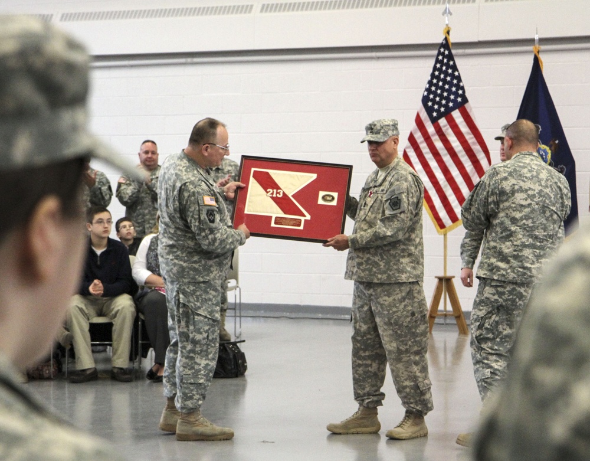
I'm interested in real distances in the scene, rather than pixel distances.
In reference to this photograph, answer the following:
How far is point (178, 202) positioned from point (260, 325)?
8.71 meters

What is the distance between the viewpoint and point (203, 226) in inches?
299

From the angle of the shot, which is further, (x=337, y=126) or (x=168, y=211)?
(x=337, y=126)

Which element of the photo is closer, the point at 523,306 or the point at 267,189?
the point at 523,306

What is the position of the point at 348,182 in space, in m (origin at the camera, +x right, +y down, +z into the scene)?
(0.31, -0.28, 9.13)

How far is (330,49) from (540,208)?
30.9 feet

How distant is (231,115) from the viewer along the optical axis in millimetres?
17591

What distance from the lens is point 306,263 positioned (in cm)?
1718

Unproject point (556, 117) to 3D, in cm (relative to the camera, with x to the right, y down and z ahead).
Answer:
(237, -102, 1425)

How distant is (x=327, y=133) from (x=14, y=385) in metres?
16.0

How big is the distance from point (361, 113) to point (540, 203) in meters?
9.20

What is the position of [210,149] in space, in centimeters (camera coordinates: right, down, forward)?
(-43, -41, 788)

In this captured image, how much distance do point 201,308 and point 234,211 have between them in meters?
1.52

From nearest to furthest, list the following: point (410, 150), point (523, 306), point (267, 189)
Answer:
point (523, 306) < point (267, 189) < point (410, 150)

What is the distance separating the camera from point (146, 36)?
17.8 meters

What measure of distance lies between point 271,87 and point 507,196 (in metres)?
9.80

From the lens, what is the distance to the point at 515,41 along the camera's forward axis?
15822 millimetres

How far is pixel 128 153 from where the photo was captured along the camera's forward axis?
1816 centimetres

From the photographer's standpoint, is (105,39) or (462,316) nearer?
(462,316)

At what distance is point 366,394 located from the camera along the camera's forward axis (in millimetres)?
8188

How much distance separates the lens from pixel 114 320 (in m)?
11.1

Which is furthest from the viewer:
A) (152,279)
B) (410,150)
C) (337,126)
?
(337,126)

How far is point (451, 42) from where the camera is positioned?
52.6ft
